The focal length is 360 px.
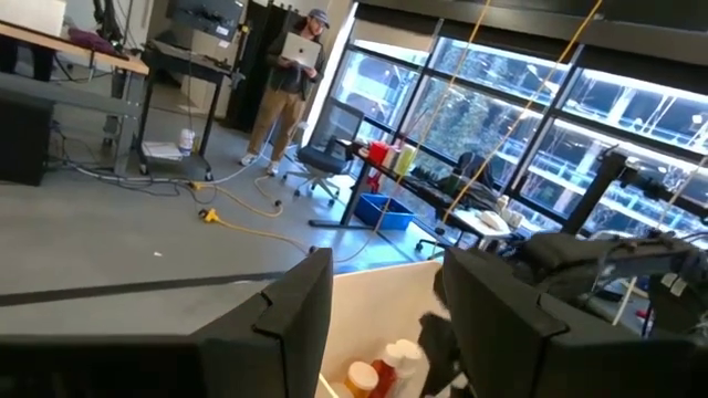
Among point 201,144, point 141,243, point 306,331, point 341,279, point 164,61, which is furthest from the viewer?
point 201,144

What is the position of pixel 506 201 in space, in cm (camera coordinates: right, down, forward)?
(101.5, -0.3, 243.8)

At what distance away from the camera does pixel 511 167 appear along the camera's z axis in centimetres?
352.0

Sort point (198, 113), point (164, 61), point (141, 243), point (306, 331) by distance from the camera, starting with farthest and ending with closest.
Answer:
1. point (198, 113)
2. point (164, 61)
3. point (141, 243)
4. point (306, 331)

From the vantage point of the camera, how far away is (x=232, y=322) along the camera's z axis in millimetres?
63

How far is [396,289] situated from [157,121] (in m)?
3.890

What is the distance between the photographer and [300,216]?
125.99 inches

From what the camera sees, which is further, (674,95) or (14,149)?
(674,95)

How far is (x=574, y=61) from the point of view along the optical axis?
10.314 feet

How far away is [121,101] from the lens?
2.516 metres

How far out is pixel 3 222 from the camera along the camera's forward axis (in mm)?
1766

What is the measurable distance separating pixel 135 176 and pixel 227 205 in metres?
0.701

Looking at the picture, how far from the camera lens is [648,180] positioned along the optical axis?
1066 mm

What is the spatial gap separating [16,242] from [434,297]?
6.734 ft

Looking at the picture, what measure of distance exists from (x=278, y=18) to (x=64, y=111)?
7.145 feet

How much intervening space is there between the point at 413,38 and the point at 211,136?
268.1 cm

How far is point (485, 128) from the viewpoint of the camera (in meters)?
3.698

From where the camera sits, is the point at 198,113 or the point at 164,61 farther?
the point at 198,113

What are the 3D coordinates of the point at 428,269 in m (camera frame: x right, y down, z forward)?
(0.125, 0.118, 0.629)

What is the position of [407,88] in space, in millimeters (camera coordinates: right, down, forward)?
(603, -1359, 4289)

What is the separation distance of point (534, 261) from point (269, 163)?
3.789 m

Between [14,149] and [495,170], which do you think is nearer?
[14,149]

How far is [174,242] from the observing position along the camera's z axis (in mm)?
2161
